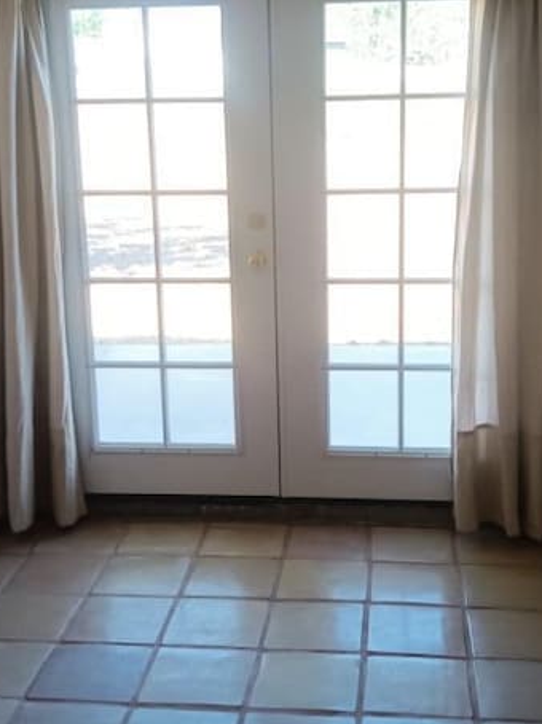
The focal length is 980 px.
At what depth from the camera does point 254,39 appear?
3136 mm

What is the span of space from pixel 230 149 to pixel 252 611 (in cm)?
148

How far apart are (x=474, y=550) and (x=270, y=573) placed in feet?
2.24

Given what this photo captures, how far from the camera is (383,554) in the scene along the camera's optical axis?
10.7 ft

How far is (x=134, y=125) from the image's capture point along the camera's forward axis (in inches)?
128

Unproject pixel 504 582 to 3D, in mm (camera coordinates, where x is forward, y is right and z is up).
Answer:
(3066, 725, -683)

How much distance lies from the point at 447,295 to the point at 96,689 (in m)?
1.65

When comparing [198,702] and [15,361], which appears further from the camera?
[15,361]

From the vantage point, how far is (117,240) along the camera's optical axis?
337cm

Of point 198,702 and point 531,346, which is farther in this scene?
point 531,346

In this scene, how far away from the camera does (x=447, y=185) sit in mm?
3173

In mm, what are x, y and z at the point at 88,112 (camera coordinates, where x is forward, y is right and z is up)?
(3264, -611, 837)

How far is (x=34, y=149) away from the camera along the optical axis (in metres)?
3.15

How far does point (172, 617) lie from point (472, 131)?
5.62 ft

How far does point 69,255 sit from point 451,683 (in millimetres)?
1849

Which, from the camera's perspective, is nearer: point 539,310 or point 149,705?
point 149,705

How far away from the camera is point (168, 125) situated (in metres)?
3.25

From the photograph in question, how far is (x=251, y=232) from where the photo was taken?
3.31 m

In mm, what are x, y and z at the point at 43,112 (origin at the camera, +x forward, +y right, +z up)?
(3105, -724, 796)

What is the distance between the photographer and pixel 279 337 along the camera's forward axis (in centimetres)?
339

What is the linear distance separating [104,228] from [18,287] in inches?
14.5
